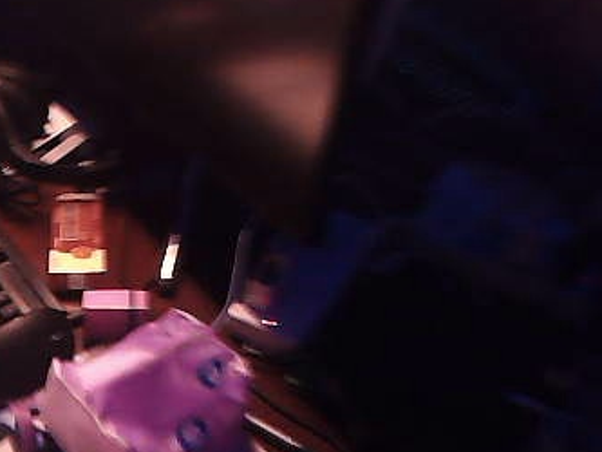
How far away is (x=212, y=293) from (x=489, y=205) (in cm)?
35.1

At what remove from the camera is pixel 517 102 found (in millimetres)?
1140

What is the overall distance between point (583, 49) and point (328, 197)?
0.549 m

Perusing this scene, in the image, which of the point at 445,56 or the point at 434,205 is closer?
the point at 434,205

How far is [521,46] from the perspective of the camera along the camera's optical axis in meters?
1.130

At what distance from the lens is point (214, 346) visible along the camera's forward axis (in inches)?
25.28

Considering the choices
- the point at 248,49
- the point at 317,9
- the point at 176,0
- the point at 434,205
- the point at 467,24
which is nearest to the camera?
the point at 317,9

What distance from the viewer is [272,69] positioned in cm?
65.2

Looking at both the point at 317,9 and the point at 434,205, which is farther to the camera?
the point at 434,205

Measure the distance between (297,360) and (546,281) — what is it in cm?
28.9

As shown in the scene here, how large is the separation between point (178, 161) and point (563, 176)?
0.457 metres

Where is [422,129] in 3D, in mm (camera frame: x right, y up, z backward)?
(166, 133, -1146)

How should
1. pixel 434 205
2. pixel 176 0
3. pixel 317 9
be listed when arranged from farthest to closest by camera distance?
1. pixel 434 205
2. pixel 176 0
3. pixel 317 9

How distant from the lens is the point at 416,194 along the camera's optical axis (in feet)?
3.330

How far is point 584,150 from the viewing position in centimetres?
103.4

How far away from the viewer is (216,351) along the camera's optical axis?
0.641m

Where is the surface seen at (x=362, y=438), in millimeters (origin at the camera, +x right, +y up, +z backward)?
(50, -173, -672)

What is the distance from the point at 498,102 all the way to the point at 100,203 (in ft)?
1.888

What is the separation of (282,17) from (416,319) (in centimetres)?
33.6

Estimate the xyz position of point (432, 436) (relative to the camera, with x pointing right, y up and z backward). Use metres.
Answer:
(0.109, -0.175, -0.689)

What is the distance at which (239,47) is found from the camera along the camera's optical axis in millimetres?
678

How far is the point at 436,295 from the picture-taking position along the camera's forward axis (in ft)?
2.784
